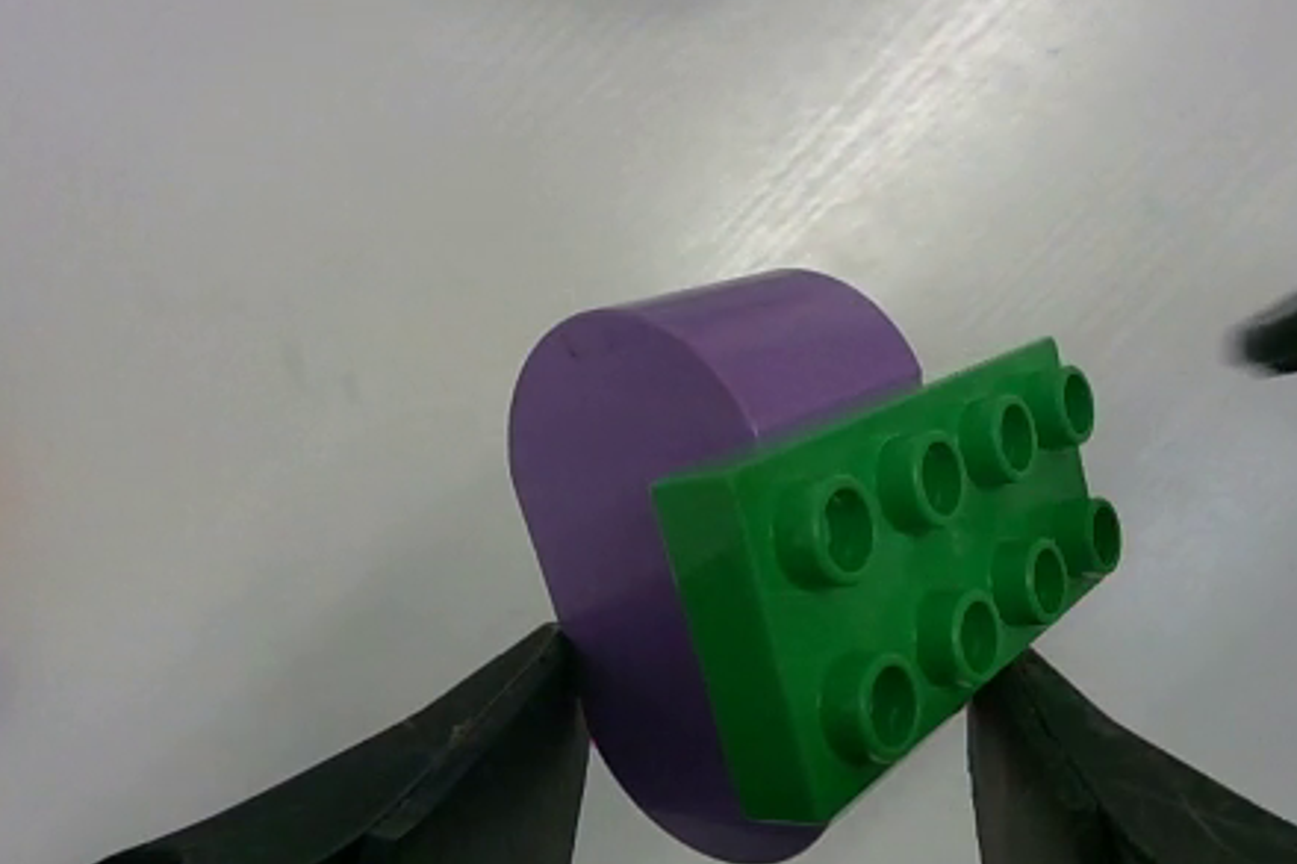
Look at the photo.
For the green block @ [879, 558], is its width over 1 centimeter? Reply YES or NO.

YES.

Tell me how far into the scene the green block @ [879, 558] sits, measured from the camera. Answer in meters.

Approx. 0.105 meters.

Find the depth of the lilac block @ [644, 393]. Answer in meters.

Approx. 0.117 meters.

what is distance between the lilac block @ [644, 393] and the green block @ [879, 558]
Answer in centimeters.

Approx. 3.1 centimeters.

